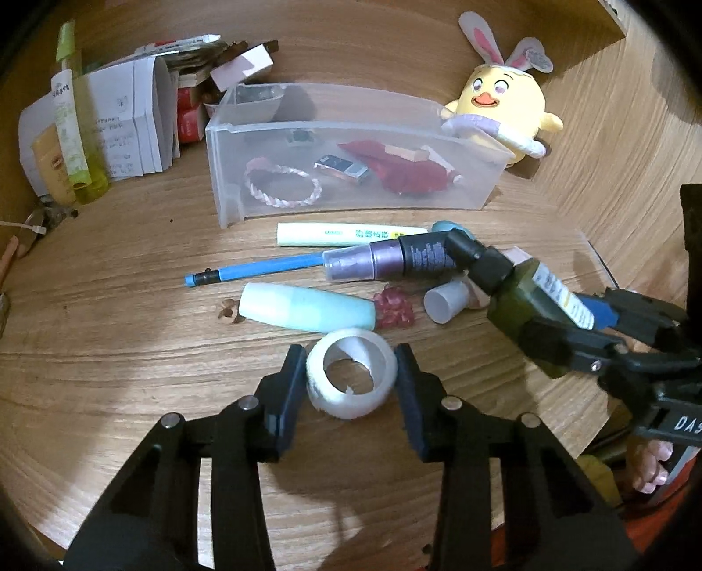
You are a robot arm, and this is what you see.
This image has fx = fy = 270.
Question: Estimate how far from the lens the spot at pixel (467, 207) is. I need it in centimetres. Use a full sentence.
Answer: The camera sees the spot at pixel (467, 207) at a depth of 25.0 cm.

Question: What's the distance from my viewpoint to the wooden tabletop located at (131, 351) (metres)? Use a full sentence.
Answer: The wooden tabletop located at (131, 351) has a depth from the camera of 0.112 m.

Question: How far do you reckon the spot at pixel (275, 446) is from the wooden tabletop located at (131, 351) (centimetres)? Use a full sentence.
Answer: As the crow flies, the spot at pixel (275, 446) to the wooden tabletop located at (131, 351) is 11.3 cm.

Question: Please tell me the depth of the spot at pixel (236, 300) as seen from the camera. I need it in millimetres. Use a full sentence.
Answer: Seen from the camera, the spot at pixel (236, 300) lies at a depth of 147 mm.

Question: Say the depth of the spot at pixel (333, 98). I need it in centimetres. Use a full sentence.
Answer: Looking through the camera, the spot at pixel (333, 98) is about 25.9 cm away.

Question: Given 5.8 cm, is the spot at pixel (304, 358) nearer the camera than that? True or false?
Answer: false

